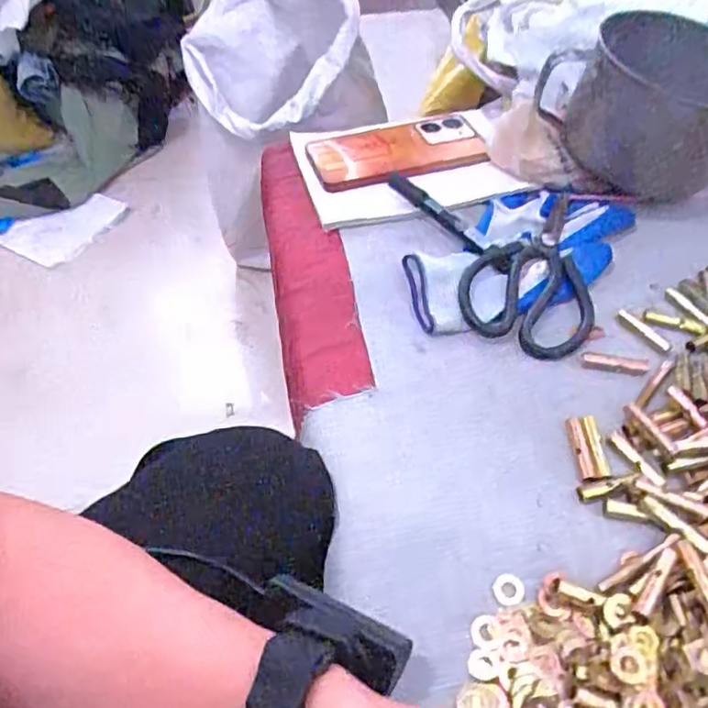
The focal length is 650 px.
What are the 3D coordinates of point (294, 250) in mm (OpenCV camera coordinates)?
(-48, -85, 535)

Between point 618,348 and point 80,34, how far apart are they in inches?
40.76

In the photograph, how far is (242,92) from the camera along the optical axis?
100.8cm

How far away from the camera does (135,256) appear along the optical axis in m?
1.181

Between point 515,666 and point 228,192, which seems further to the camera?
point 228,192

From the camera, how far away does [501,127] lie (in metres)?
0.559

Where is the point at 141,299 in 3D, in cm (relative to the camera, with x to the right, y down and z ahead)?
(-38.1, -9.8, 117.1)

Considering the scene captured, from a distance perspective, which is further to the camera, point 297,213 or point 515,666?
point 297,213

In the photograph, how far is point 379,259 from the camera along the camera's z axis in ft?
1.704

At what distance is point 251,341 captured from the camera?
111.6 centimetres

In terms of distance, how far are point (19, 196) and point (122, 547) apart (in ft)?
3.569

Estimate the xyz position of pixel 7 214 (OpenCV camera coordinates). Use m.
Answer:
(-0.631, -0.255, 1.190)

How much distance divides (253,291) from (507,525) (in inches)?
32.44

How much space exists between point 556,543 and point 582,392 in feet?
0.362

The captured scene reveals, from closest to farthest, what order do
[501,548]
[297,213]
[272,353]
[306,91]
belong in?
[501,548]
[297,213]
[306,91]
[272,353]

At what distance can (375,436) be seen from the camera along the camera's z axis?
41.6cm

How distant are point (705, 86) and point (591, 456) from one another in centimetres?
30.4

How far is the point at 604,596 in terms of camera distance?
1.136 ft

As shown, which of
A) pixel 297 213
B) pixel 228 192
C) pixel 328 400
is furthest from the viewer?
pixel 228 192

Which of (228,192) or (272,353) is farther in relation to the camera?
(228,192)

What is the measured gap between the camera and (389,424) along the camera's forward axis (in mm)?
422

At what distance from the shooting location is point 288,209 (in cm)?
57.7

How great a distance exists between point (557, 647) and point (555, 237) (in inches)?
12.11
